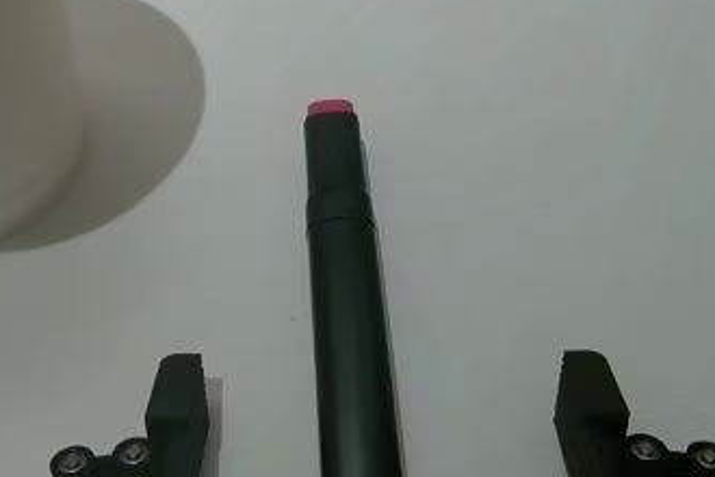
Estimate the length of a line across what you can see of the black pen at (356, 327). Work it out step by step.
Real span ≈ 1.5 cm
Edge pixels: (314, 330), (385, 326)
Span in pixels = √((385 - 314)² + (330 - 326)²) = 71 px
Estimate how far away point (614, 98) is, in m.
0.227
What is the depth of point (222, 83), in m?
0.231
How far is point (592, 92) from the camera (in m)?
0.228
